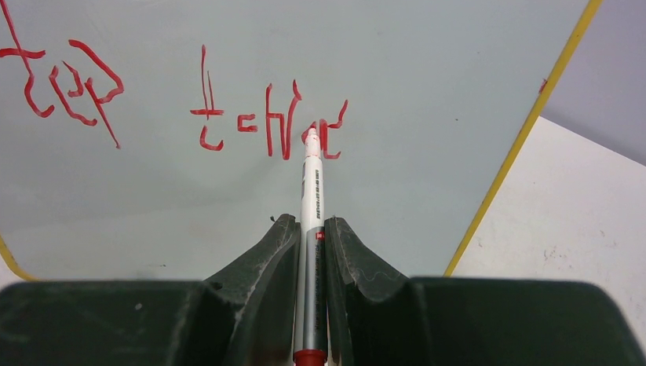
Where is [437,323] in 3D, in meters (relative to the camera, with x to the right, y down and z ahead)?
(0.010, 0.012, 0.030)

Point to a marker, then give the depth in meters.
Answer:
(309, 194), 0.156 meters

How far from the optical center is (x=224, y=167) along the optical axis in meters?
0.215

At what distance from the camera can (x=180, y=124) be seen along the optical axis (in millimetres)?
195

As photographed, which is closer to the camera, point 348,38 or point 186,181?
point 348,38

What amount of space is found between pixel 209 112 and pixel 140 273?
0.156 meters

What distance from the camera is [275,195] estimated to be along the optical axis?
0.231 m

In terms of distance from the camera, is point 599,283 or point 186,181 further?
point 599,283

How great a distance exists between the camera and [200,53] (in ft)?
0.565

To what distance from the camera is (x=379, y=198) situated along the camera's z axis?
241 millimetres

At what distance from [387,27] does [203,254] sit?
20.3cm

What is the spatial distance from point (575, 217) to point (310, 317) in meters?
0.451

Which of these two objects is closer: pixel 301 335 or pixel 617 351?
pixel 617 351

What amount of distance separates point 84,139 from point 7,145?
4.4 cm

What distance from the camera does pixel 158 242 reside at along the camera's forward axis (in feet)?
0.813

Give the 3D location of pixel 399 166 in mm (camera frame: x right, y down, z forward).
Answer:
(51, -11, 227)

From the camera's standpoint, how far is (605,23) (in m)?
0.408

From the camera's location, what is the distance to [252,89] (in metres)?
0.186
